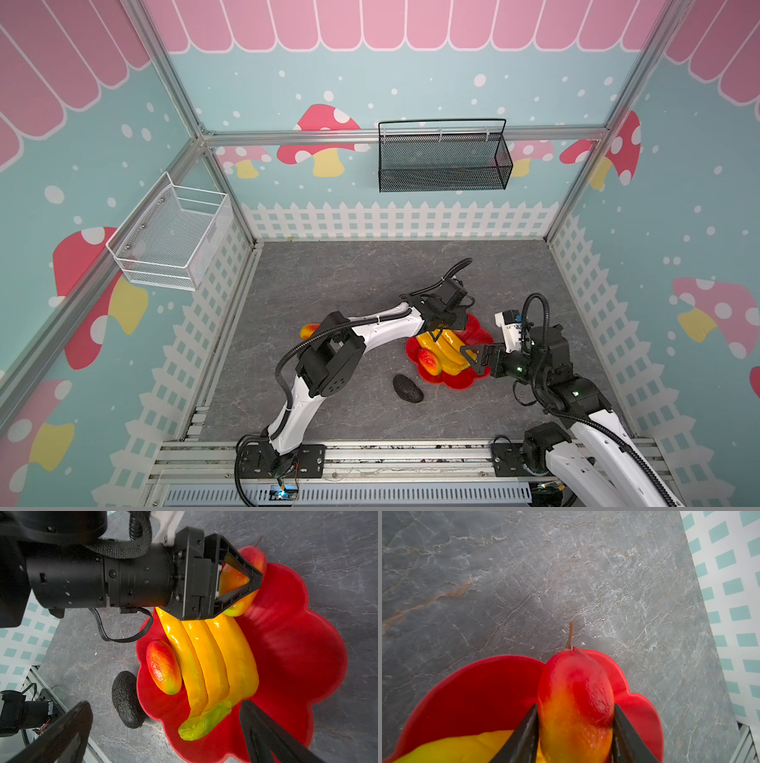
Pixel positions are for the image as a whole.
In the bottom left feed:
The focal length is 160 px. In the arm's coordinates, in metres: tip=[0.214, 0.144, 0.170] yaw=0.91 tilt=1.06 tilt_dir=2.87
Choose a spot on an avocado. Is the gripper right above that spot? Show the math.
Avocado: at (126, 699)
Where the gripper would land: (197, 711)
Offset right in the picture ~ -0.153 m
Offset up in the picture ~ 0.014 m
Picture right, in the arm's axes = (cos(yaw), sin(yaw)) = (cos(0.91), sin(0.91)) = (0.614, 0.790)
Picture up, in the arm's axes = (-sin(yaw), cos(yaw)) = (-0.790, 0.614)
Move = offset right * picture right + offset up * picture up = -0.153 * (0.614, 0.790) + 0.014 * (-0.790, 0.614) = (-0.105, -0.112) m
Target = tip + move = (0.214, 0.144) + (-0.105, -0.112) = (0.109, 0.032) m
Distance to move = sqrt((-0.105)**2 + (-0.112)**2) = 0.154 m
Lined up (within 0.02 m)? 0.154 >= 0.02, so no
